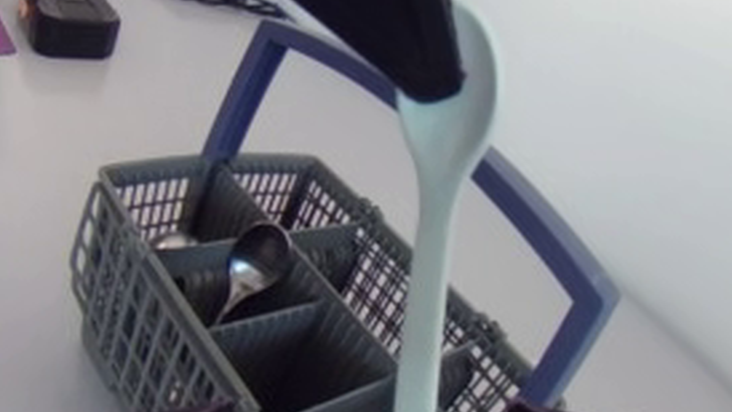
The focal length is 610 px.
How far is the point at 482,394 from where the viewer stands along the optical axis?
30.6 cm

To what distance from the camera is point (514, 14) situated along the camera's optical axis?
0.797 meters

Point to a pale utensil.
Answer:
[431,290]

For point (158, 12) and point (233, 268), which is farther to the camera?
point (158, 12)

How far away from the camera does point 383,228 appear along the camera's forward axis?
34.7 cm

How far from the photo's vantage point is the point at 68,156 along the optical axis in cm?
48.0

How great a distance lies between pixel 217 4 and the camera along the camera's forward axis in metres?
1.016

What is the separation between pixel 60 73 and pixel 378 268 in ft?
1.512

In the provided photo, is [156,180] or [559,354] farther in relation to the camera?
[156,180]

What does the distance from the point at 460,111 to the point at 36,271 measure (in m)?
0.343

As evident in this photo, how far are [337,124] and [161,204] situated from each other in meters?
0.460

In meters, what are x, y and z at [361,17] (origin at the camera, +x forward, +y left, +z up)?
(0.108, 0.001, 0.035)

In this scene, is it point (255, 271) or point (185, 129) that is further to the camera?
point (185, 129)

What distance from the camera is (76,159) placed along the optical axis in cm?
48.3

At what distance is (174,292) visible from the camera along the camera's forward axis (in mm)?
233

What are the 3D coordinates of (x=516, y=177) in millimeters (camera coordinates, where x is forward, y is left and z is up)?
(209, -53, 10)

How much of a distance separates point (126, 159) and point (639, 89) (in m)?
0.589

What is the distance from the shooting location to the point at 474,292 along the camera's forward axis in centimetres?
56.4
